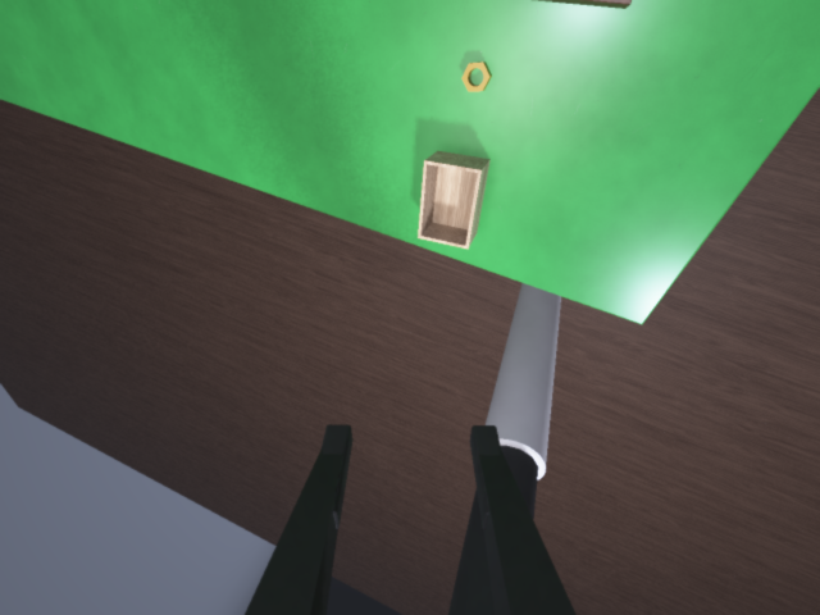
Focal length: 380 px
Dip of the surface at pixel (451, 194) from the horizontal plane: 0°
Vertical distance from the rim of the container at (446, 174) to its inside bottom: 35 mm
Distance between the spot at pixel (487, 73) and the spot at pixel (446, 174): 87 mm
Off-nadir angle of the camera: 40°
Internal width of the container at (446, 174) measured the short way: 44 mm
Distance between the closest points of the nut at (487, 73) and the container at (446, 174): 51 mm
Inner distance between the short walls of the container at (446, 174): 66 mm
